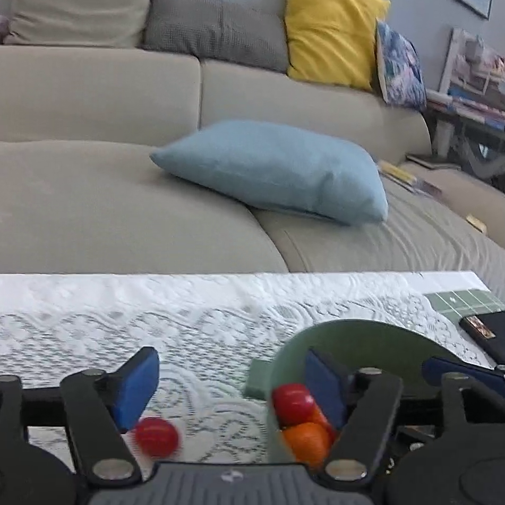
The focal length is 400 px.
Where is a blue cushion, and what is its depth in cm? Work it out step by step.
Position in the image: (277, 171)
Edges: (165, 146), (383, 188)
Size in the image = √((383 − 165)² + (188 − 146)²) = 222 px
Physical size ≈ 42.7 cm
Depth = focal length × physical size / size in the image = 400 × 42.7 / 222 = 76.9 cm
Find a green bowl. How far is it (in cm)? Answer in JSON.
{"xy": [367, 347], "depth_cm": 32.9}
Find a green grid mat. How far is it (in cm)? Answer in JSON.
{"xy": [463, 304], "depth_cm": 57.1}
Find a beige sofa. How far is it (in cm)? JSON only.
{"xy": [70, 203], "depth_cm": 60.0}
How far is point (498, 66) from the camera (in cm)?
142.3
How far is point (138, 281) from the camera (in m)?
0.47
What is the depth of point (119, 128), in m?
1.05
